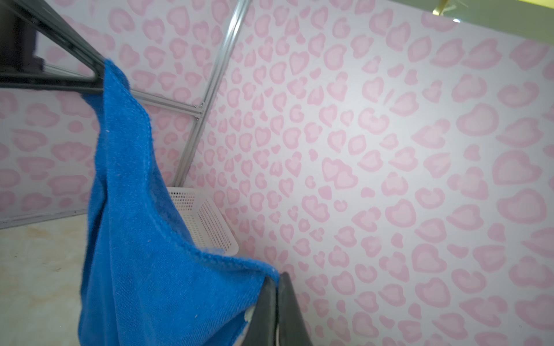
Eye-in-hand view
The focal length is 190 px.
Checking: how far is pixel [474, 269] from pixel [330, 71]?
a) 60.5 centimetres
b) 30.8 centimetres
a) 60.5 centimetres
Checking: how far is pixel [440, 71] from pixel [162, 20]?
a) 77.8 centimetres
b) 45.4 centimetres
a) 77.8 centimetres
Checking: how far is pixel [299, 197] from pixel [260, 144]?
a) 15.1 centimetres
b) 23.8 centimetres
b) 23.8 centimetres
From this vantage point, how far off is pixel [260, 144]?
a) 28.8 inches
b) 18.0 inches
a) 28.8 inches
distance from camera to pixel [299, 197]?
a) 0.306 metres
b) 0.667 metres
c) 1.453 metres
b) 0.667 metres
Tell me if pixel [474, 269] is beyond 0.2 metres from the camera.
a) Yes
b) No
a) Yes
